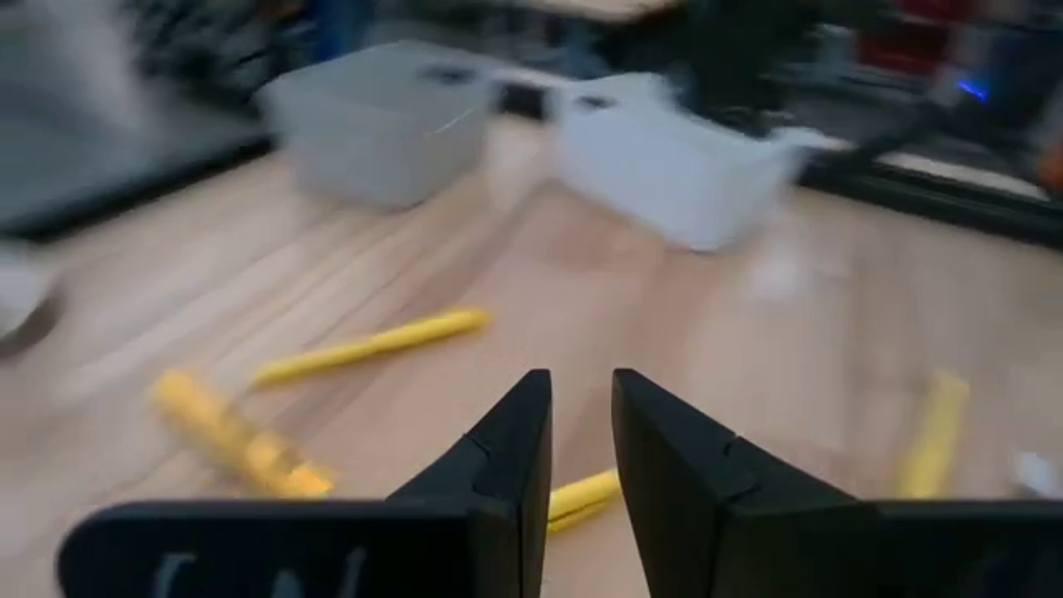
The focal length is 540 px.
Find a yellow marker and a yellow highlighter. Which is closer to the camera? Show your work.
Yellow marker: pixel (459, 321), depth ~ 33.5 cm
Yellow highlighter: pixel (927, 464), depth ~ 27.5 cm
Comparison: 27.5 < 33.5
Closer: yellow highlighter
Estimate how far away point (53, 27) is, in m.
3.649
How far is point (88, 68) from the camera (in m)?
3.215
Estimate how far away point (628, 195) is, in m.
0.451
